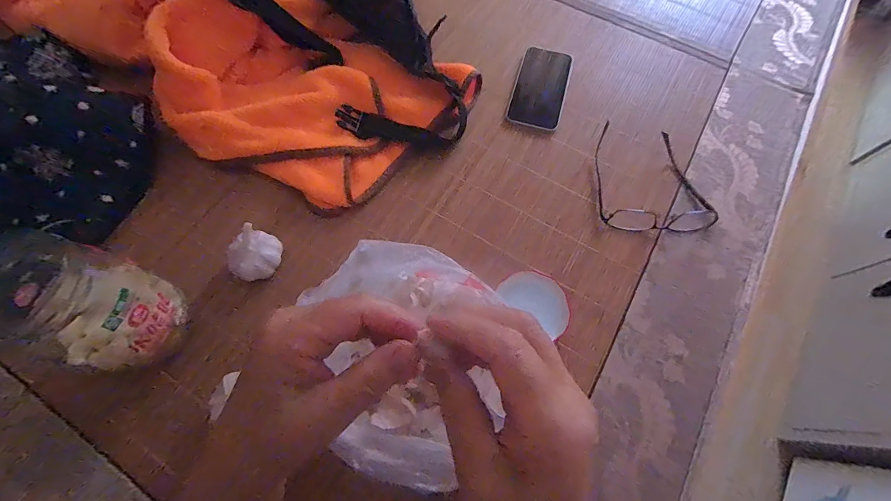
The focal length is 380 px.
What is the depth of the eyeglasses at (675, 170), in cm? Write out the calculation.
Edges: (596, 211), (717, 211)
Real size parallel to the image plane: about 15.0 cm
Size in pixels = 717 - 596 = 121 px
Distance = focal length * real size / size in pixels = 380 * 15.0 / 121 = 47.1 cm
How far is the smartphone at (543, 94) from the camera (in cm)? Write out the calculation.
Edges: (549, 50), (530, 127)
Real size parallel to the image plane: about 11.4 cm
Size in pixels = sqrt((549 - 530)^2 + (127 - 50)^2) = 79 px
Distance = focal length * real size / size in pixels = 380 * 11.4 / 79 = 54.8 cm
